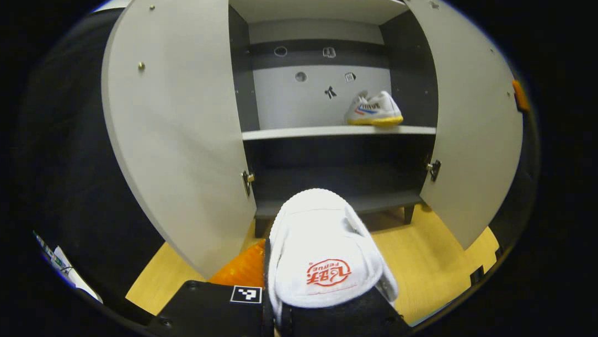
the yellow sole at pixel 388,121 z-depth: 0.284 m
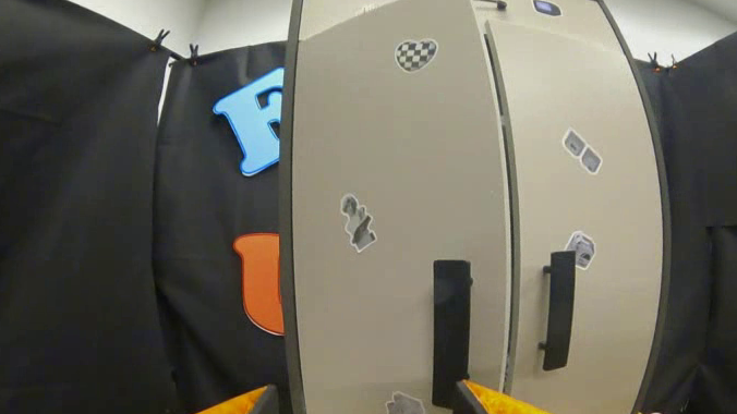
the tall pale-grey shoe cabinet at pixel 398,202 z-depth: 0.339 m
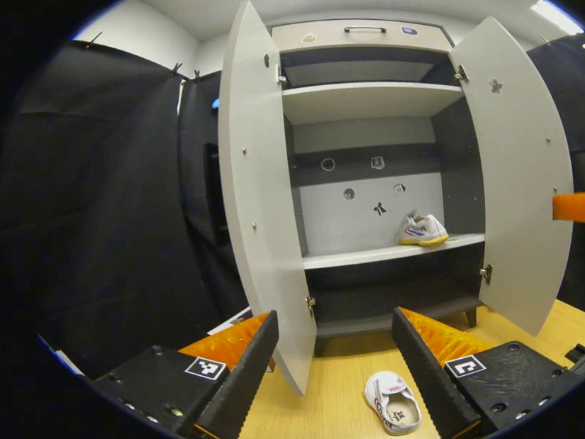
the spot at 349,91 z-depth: 0.433 m
